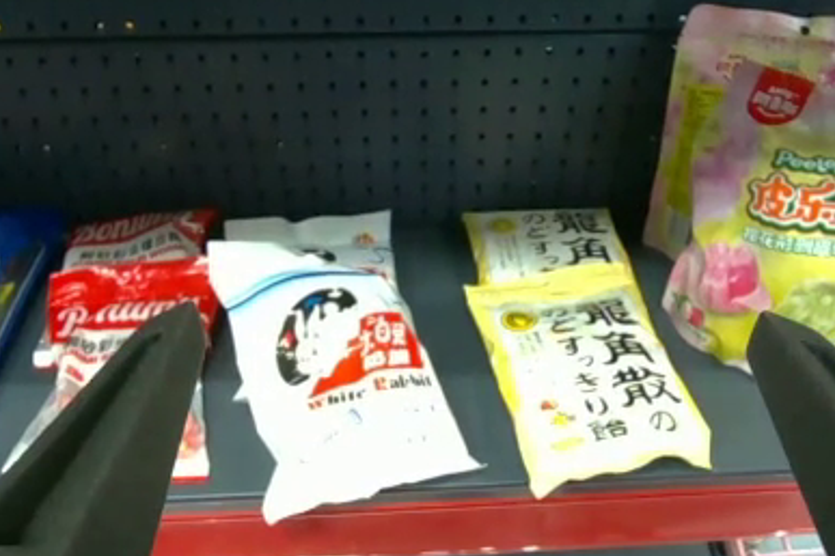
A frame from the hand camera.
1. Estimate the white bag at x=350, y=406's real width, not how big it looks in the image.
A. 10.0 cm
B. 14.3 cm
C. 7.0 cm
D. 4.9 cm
A. 10.0 cm
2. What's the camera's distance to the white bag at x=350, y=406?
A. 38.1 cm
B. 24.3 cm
A. 38.1 cm
